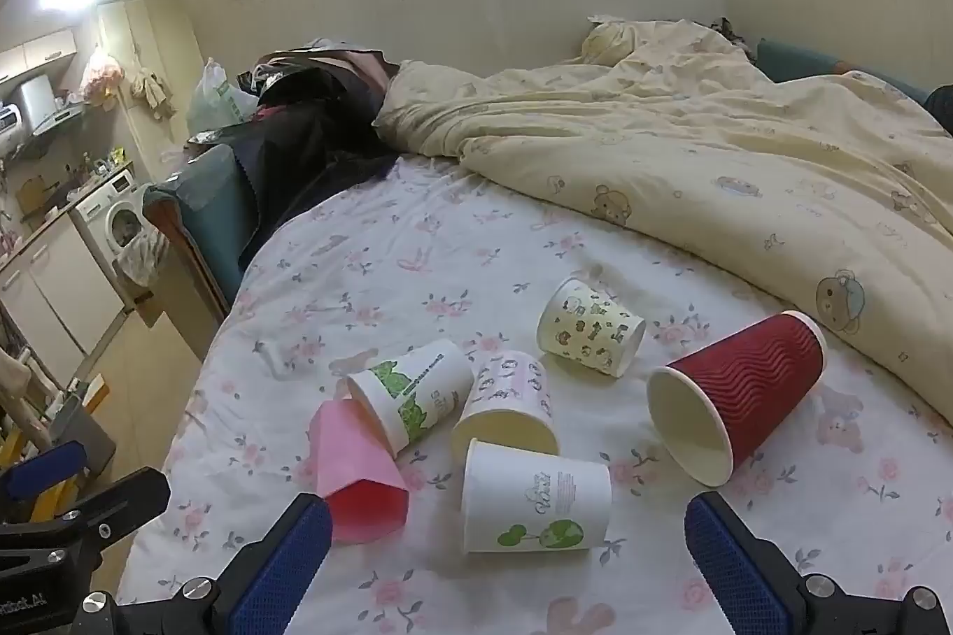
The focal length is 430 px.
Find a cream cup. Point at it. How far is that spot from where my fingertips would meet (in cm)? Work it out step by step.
Where the fingertips would meet: at (511, 493), depth: about 12.9 cm
Cream cup: at (590, 325), depth: about 32.4 cm
Ahead = object depth - fingertip depth = 32.4 - 12.9 = 19.5 cm
Right of the fingertips: about 6.1 cm
Down from the fingertips: about -7.4 cm
Distance = sqrt(ahead^2 + right^2 + down^2) = sqrt(19.5^2 + 6.1^2 + (-7.4)^2) = 21.7 cm
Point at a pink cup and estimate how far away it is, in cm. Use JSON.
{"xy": [355, 469], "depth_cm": 24.7}
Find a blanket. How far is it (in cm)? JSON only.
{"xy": [772, 175], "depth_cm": 41.3}
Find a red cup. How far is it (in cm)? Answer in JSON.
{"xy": [744, 391], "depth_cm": 22.6}
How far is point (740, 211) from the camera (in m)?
0.359
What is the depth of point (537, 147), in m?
0.557
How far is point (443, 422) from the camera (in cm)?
33.6
